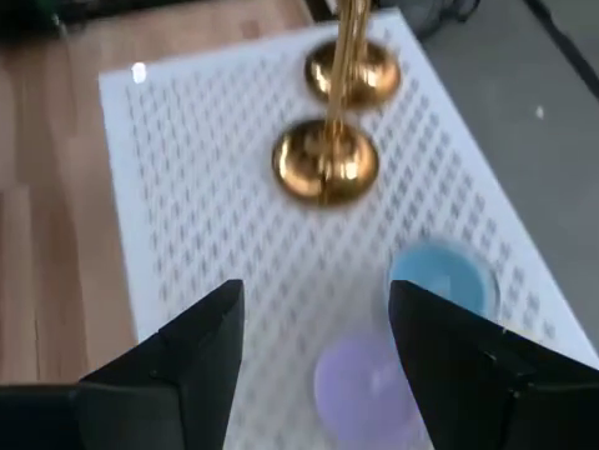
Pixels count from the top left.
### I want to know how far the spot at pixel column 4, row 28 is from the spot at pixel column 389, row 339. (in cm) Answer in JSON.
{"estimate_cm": 58.3}

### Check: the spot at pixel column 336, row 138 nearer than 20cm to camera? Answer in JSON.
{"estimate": false}

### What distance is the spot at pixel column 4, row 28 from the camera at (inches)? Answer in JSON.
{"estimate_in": 19.2}

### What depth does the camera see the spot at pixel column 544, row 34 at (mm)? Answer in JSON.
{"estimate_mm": 1856}

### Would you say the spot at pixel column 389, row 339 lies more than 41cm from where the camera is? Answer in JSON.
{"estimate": false}

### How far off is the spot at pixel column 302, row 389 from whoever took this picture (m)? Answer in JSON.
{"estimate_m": 0.201}

